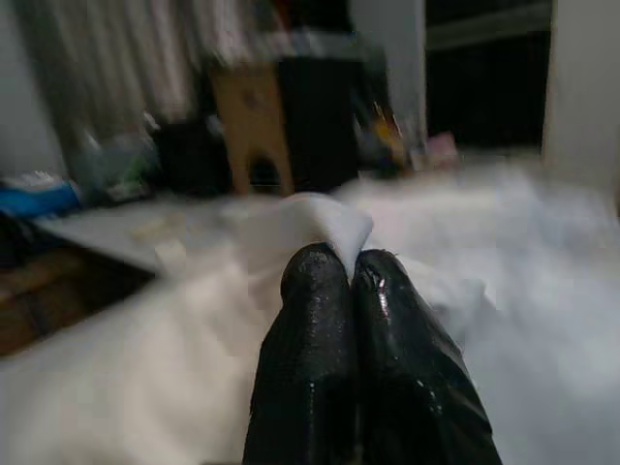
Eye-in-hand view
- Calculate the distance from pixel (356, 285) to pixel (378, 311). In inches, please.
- 0.4 inches
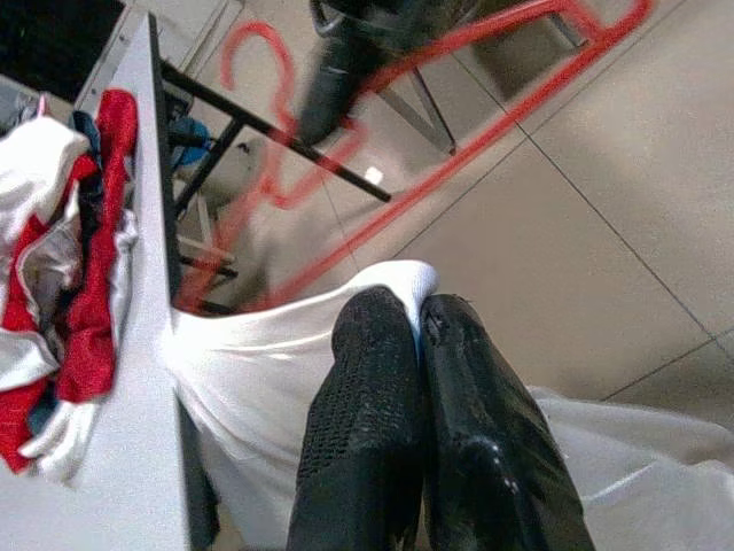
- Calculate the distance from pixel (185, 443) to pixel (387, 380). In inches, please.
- 13.3 inches
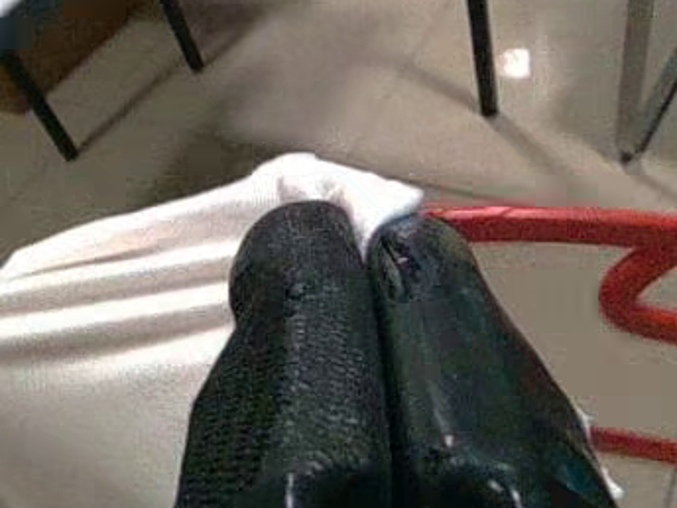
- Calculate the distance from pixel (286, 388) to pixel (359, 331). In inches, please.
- 0.4 inches
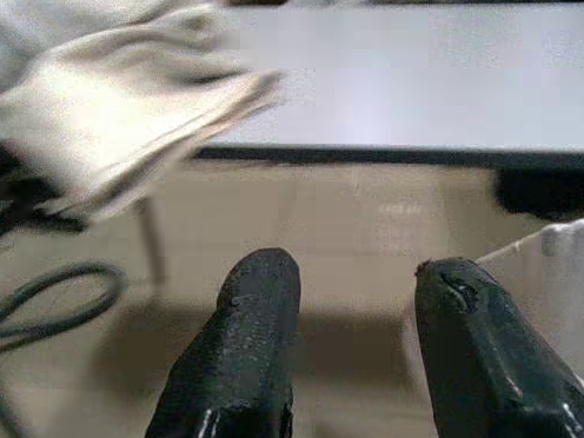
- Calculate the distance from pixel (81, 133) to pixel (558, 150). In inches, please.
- 15.4 inches
